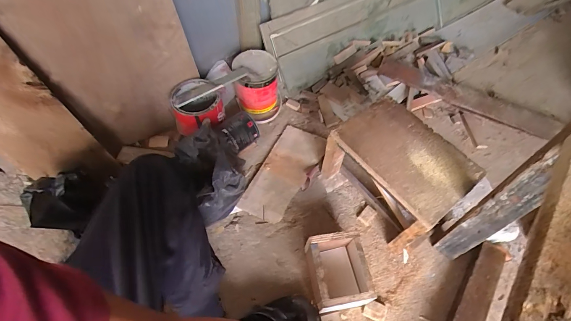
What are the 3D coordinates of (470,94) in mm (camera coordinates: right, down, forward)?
(694, -247, 1092)

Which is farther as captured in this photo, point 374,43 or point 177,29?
point 374,43

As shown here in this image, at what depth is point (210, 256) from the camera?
1.982 feet

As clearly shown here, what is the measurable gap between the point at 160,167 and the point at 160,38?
46.3 cm

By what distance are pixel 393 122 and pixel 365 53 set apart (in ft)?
1.681

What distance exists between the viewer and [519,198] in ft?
1.715

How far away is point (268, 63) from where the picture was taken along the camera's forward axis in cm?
95.8

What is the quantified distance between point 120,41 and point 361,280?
2.820 ft

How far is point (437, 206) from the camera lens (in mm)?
639

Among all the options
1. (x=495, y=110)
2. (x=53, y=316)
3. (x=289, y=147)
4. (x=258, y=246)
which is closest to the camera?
(x=53, y=316)

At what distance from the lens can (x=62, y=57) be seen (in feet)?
2.312

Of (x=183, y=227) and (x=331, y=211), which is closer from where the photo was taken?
(x=183, y=227)

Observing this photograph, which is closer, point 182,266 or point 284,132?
point 182,266

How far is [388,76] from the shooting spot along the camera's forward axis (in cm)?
109.5

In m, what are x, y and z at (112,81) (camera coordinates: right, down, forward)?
(-0.484, -0.220, 0.813)

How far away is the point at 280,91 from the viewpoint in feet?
3.636

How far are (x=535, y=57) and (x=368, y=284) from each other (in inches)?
51.04

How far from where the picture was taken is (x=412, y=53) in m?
1.236

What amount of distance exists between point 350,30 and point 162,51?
709 mm

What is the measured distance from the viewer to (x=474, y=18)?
4.668 ft

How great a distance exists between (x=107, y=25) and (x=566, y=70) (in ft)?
5.497

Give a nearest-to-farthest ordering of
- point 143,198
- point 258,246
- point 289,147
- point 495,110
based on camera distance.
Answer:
point 143,198, point 258,246, point 289,147, point 495,110

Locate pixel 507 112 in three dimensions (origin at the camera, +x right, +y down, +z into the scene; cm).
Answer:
(80.5, -17.4, 105.4)
